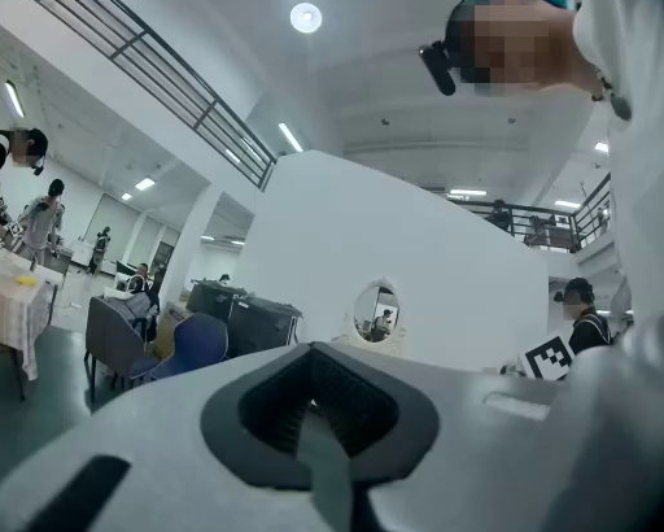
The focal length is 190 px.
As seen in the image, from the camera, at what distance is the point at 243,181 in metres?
2.755

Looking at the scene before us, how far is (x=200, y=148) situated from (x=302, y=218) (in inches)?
68.27

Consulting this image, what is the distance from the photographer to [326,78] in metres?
3.288

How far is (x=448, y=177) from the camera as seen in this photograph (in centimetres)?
543.3

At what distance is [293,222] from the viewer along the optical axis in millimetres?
2651

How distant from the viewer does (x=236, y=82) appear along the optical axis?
2347mm

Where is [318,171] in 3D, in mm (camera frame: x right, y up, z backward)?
(-184, 1432, -2785)

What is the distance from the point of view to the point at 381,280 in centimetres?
198.3

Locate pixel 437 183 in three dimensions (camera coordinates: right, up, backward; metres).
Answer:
(3.422, 2.557, -5.675)

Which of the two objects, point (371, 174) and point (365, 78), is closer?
point (371, 174)

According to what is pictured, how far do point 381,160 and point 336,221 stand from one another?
4.345 metres

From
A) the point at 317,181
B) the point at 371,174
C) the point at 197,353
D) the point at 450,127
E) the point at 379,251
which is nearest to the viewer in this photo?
the point at 197,353

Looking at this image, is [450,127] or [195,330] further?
[450,127]

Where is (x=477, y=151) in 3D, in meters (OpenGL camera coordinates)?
(3.946, 2.918, -4.161)

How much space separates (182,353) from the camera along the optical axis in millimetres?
1184

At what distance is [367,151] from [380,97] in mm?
1746

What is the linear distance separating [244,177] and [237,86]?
1.782 m

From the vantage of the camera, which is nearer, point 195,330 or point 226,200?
point 195,330

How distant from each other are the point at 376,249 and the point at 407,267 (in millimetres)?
375

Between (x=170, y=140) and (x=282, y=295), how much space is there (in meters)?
2.413

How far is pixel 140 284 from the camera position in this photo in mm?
1781

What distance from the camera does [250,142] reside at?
9.480 feet

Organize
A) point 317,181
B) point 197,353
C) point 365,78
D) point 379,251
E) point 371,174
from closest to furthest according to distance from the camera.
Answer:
point 197,353 → point 379,251 → point 371,174 → point 317,181 → point 365,78
